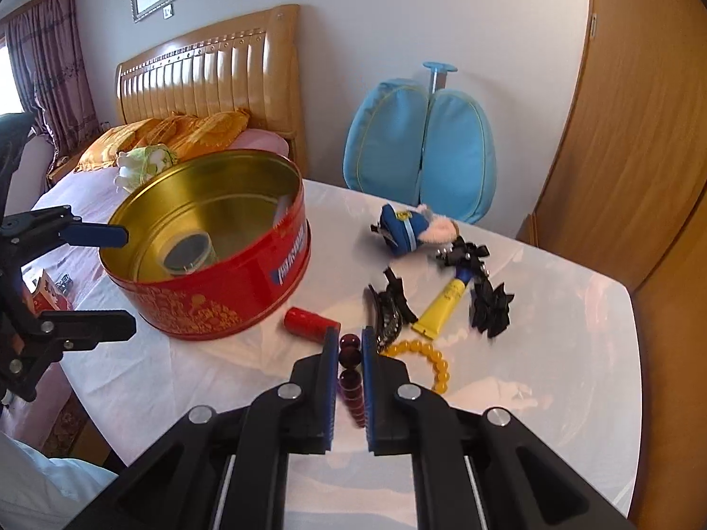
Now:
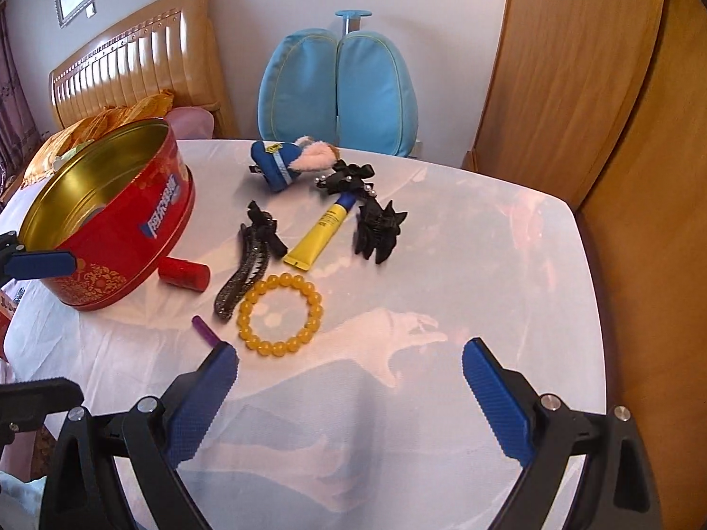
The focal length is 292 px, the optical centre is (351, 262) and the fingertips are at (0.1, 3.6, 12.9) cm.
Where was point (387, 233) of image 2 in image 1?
[501, 312]
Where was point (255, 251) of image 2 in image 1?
[394, 318]
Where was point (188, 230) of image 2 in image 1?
[306, 279]
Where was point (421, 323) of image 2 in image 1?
[520, 391]
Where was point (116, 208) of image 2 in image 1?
[253, 252]
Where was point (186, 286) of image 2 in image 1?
[314, 339]
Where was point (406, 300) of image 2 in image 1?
[510, 371]
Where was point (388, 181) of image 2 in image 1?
[493, 259]
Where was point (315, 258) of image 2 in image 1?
[440, 328]
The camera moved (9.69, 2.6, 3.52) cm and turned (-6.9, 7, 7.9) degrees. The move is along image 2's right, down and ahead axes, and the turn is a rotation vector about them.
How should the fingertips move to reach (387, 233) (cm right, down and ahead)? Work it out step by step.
Match in image 1: (501, 312)
Lens distortion: too large to triangulate
Depth by eye ≈ 26.9 cm
Right of the camera = (x − centre x) × depth / focal length = (387 − 351) × 26.9 / 292 = 3.3 cm
Down from the camera = (y − centre y) × depth / focal length = (233 − 262) × 26.9 / 292 = -2.7 cm
Offset = (right, down, depth) − fingertips = (3.3, -2.7, 26.9) − (0.1, 3.6, 12.9) = (3.2, -6.3, 14.0) cm
Is that point where the fingertips would close? no
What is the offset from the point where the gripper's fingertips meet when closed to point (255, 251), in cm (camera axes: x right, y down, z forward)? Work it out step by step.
Match in image 1: (394, 318)
Lens distortion: small
With the camera's turn undone = (394, 318) rotated by (6.9, -7, -7.9) degrees = (362, 278)
Parallax in x = 362 − 255 = 107 px
Pixels from centre = 362 − 351 = 11 px
Depth = (focal length × move right − pixels from centre × move ahead) / parallax = (292 × 9.69 − 11 × 3.52) / 107 = (2829.48 − 38.72) / 107 = 2790.76 / 107 = 26.1 cm
Right of the camera ≈ -9.0 cm
Down from the camera ≈ -1.0 cm
Offset = (right, down, depth) − fingertips = (-9.0, -1.0, 26.1) − (0.1, 3.6, 12.9) = (-9.1, -4.6, 13.2) cm
Is that point where the fingertips would close? no
